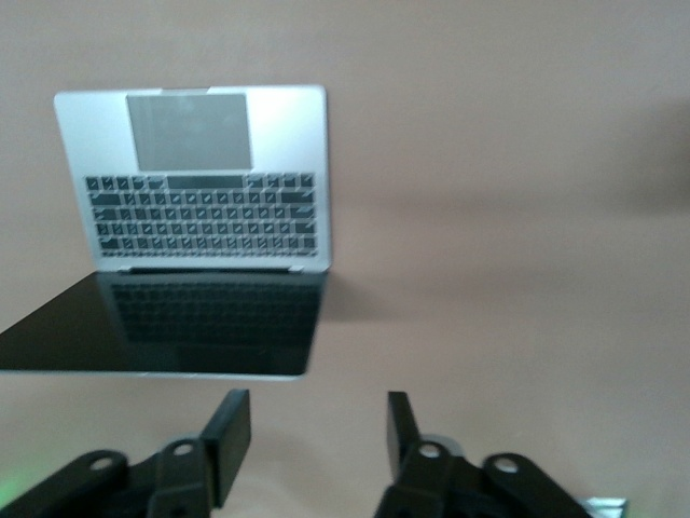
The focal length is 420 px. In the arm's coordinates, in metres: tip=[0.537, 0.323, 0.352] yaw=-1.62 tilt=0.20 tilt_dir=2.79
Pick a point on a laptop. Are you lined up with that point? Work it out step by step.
Laptop: pixel (202, 183)
Where the gripper would land: (353, 220)
Offset right in the picture ≈ -0.175 m
Offset up in the picture ≈ 0.044 m
Picture right, in the arm's axes = (cos(yaw), sin(yaw)) = (cos(-1.62), sin(-1.62)) = (-0.049, -0.999)
Picture up, in the arm's axes = (-sin(yaw), cos(yaw)) = (0.999, -0.049)
Move = offset right × picture right + offset up × picture up = -0.175 × (-0.049, -0.999) + 0.044 × (0.999, -0.049) = (0.053, 0.173) m
New position = tip + move = (0.537, 0.323) + (0.053, 0.173) = (0.590, 0.496) m
Length of the move = √(0.053² + 0.173²) = 0.181 m
Lined up (within 0.02 m)? 0.181 ≥ 0.02, so no
